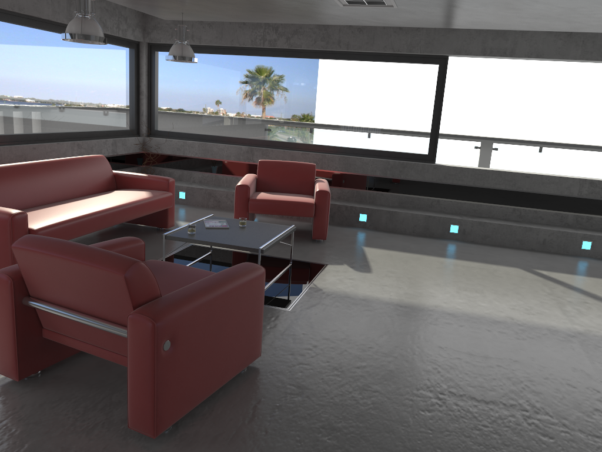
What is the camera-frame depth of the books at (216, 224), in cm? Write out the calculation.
Edges: (204, 223), (228, 224)
Real size parallel to the image plane ≈ 24.2 cm
Size in pixels = √((228 − 204)² + (224 − 223)²) = 24 px
Focal length ≈ 520 px
Depth = focal length × real size ÷ size in pixels = 520 × 24.2 ÷ 24 = 524.3 cm
